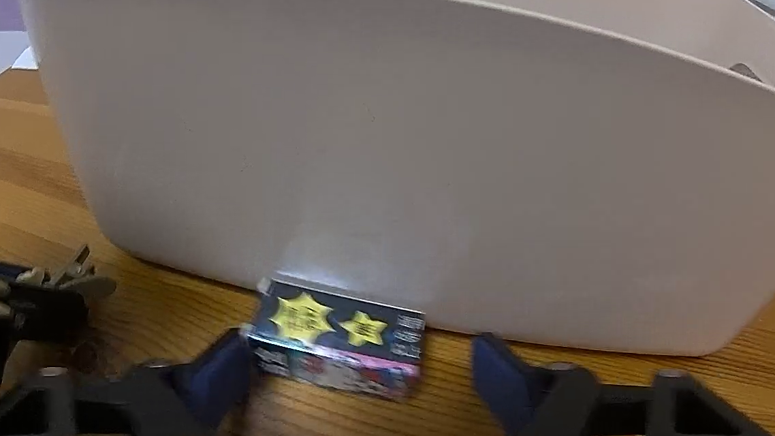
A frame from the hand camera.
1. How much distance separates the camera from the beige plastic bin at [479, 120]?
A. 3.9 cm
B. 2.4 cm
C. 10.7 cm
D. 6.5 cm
C
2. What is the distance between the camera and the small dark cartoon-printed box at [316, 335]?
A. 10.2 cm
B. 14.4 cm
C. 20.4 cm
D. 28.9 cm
B
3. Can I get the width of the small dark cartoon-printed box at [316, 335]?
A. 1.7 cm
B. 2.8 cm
B
